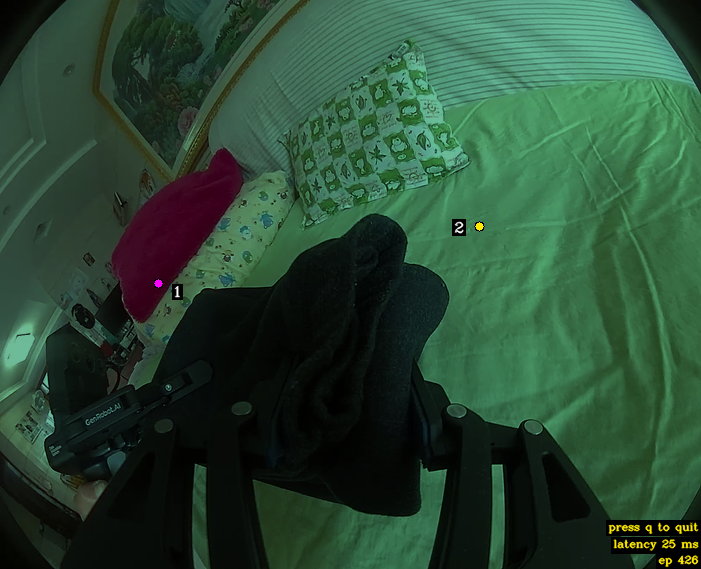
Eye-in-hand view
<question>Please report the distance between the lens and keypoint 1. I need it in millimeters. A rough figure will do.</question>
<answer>476 millimeters</answer>
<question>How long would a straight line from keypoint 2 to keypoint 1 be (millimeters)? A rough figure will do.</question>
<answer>592 millimeters</answer>
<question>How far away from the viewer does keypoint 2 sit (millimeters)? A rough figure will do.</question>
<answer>263 millimeters</answer>
